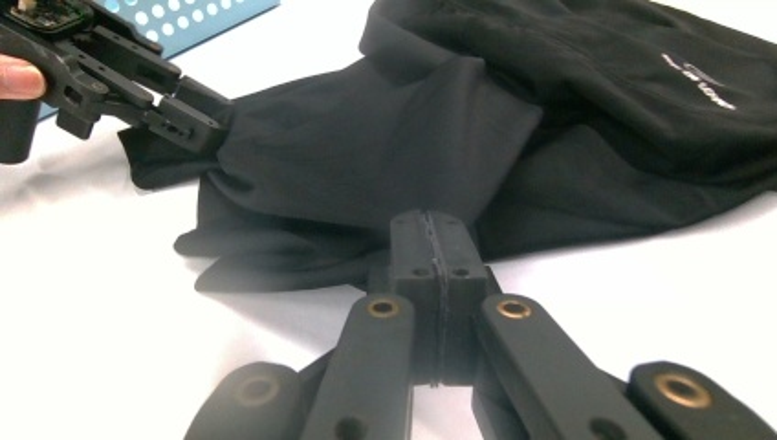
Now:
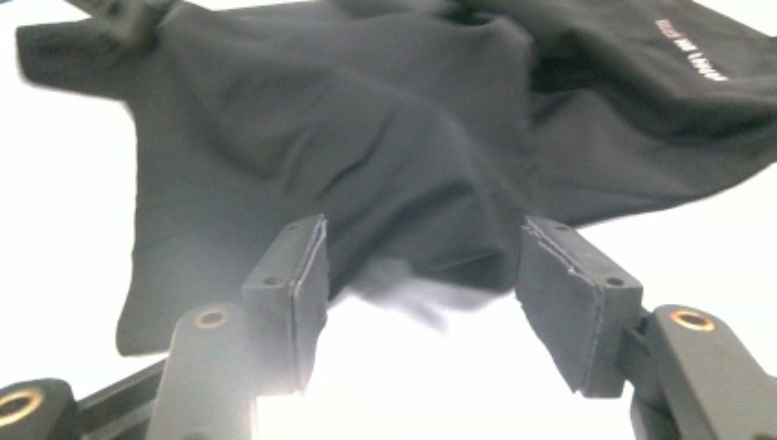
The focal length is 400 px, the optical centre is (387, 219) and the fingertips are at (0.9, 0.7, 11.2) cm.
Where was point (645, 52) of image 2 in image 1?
[645, 88]
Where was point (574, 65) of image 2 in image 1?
[573, 106]
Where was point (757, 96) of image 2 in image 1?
[758, 125]
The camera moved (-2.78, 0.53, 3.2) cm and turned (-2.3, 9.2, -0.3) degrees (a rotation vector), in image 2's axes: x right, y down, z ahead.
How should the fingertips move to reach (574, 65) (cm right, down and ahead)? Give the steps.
In image 1: (573, 106)
Lens distortion: small
Without the rotation = (573, 106) rotated by (2.3, -9.2, 0.3) degrees = (502, 96)
Shift in x = 502 - 574 = -72 px
Pixels from centre = 502 - 387 = 115 px
Depth = (focal length · move right - pixels from centre · move ahead) / shift = (400 · (-2.78) - 115 · 3.2) / (-72) = (-1112 - 368) / (-72) = -1480 / (-72) = 20.6 cm
Right of the camera = (x - centre x) · depth / focal length = (574 - 387) · 20.6 / 400 = 9.6 cm
Down from the camera = (y - centre y) · depth / focal length = (65 - 219) · 20.6 / 400 = -7.9 cm
Offset = (right, down, depth) - fingertips = (9.6, -7.9, 20.6) - (0.9, 0.7, 11.2) = (8.7, -8.6, 9.4) cm
Would closing now pinch that exact spot? no
